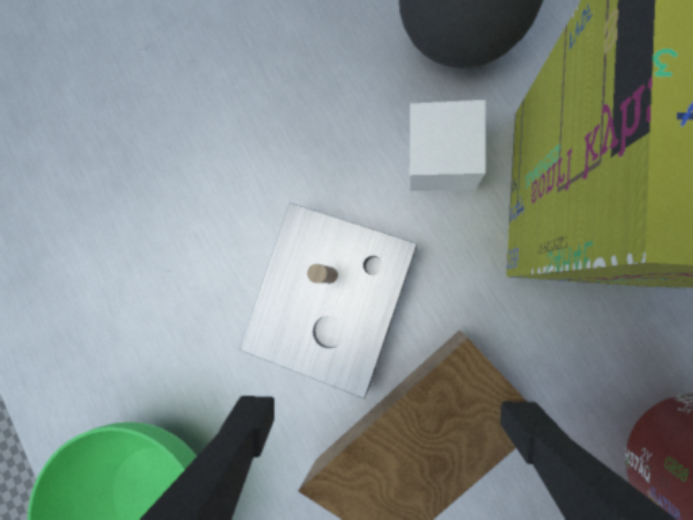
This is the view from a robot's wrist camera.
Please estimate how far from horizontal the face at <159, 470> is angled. 0°.
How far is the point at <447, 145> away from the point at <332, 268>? 3.1 inches.
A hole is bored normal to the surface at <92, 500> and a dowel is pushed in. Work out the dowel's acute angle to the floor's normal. 40°.
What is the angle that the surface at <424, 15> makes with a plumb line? 27°.
